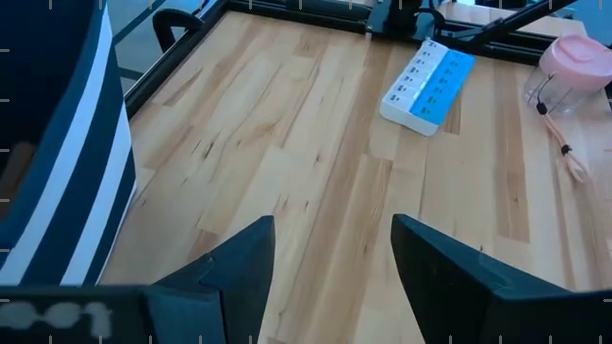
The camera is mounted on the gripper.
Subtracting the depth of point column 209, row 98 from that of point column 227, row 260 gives -44cm.
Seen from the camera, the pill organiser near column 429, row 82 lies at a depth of 49cm.
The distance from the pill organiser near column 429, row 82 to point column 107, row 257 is 50cm.
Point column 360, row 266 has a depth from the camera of 36cm.
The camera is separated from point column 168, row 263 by 36cm.
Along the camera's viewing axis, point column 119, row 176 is 32cm out.
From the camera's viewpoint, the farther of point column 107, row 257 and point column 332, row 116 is point column 332, row 116.
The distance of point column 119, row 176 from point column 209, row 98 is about 24cm.
